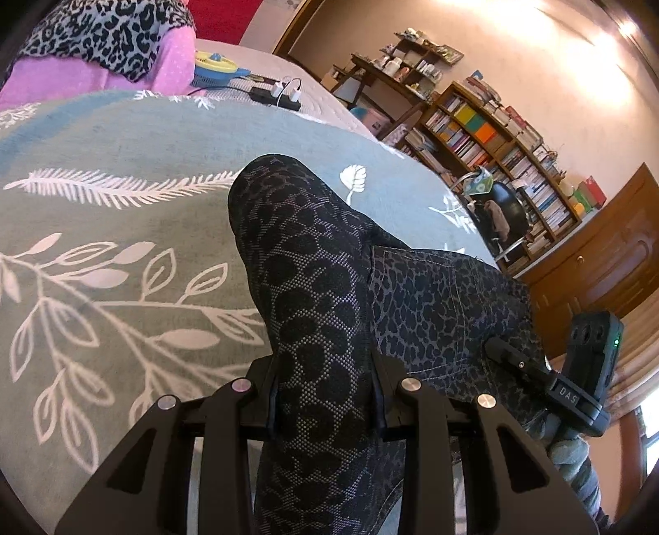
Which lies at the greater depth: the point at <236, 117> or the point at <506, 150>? point at <506, 150>
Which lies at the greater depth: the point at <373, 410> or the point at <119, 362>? point at <119, 362>
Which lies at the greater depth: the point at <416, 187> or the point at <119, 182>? point at <416, 187>
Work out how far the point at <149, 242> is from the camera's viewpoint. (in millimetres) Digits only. 167
